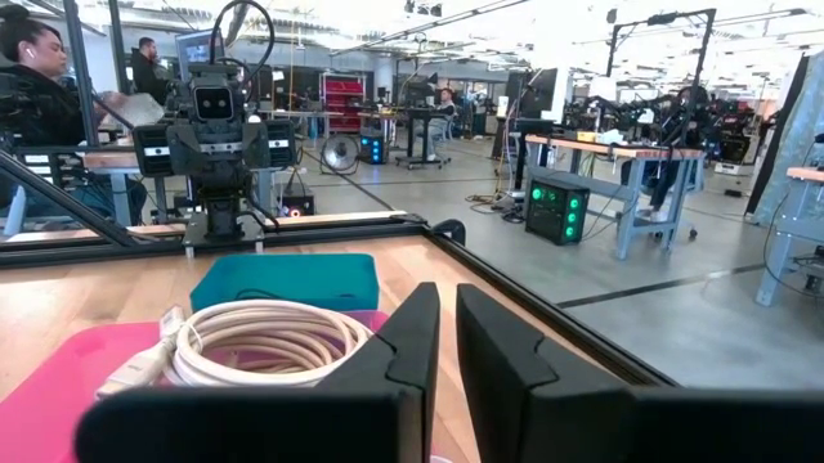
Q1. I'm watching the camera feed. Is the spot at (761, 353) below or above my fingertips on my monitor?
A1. below

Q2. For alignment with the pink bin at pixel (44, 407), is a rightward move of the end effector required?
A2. no

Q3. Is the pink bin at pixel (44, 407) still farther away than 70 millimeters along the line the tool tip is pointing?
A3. yes

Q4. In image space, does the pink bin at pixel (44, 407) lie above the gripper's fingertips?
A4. no

